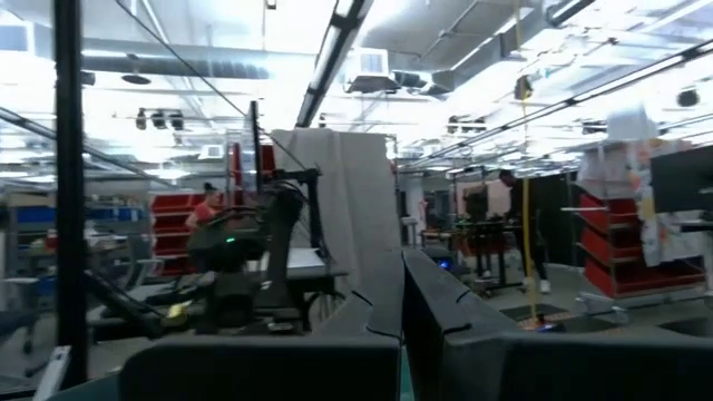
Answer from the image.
is the point at <472, 127> further away than 10m from cam
Yes or no?
=> No
Which object has the greater depth, the point at <446, 182> or the point at <655, 275>?
=> point at <446, 182>
depth of the point at <556, 297>
Measure in m.
=> 4.14
What is the distance between the camera and the point at <540, 219> in m?
=> 4.63
Tell me how far into the scene the point at <574, 90> sits, measured from the camera. Measure in m.
=> 4.40
